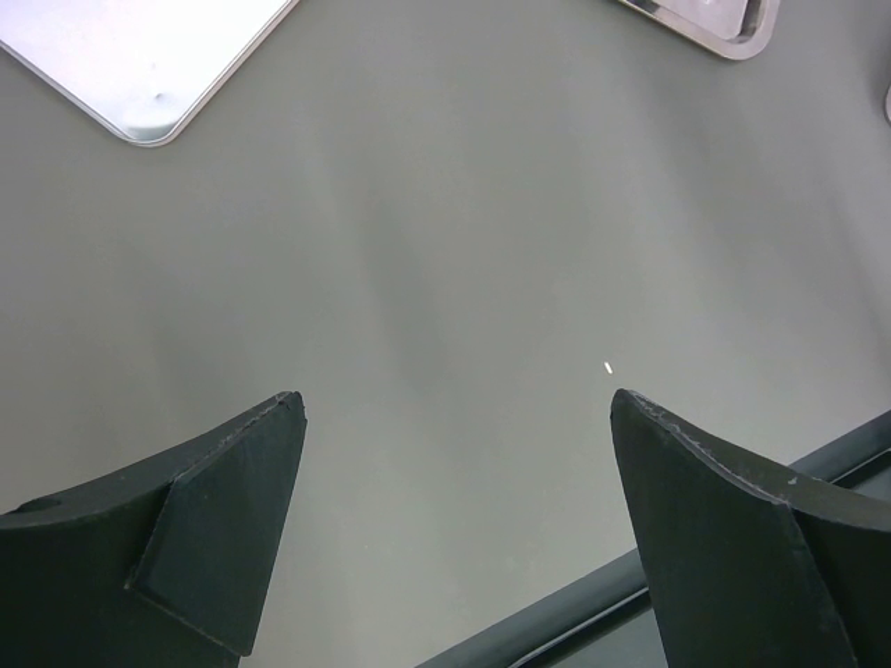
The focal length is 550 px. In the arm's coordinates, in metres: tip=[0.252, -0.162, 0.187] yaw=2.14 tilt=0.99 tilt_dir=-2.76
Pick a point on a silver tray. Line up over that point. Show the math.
Silver tray: pixel (734, 28)
Where the gripper would land: (379, 394)
Gap right in the image ≈ 0.253 m
Gap up in the image ≈ 0.261 m
Image right, in the arm's axes = (cos(yaw), sin(yaw)) = (cos(2.14), sin(2.14)) = (-0.539, 0.842)
Image up, in the arm's axes = (-sin(yaw), cos(yaw)) = (-0.842, -0.539)
Move = gap right × image right + gap up × image up = 0.253 × (-0.539, 0.842) + 0.261 × (-0.842, -0.539) = (-0.356, 0.072) m
Goal = tip + move = (0.252, -0.162) + (-0.356, 0.072) = (-0.104, -0.090) m
Distance to move = √((-0.356)² + 0.072²) = 0.363 m
Lined up already (within 0.02 m)? 0.363 ≥ 0.02, so no
